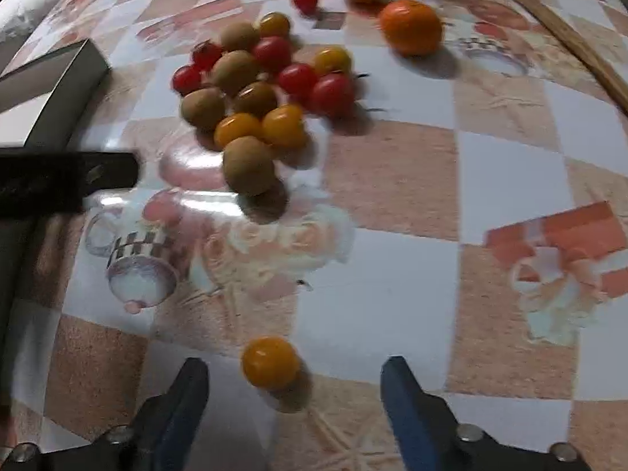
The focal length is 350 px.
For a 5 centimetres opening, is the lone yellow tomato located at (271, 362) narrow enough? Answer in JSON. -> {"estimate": true}
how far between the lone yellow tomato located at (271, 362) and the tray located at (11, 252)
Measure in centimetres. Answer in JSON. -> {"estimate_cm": 18.1}
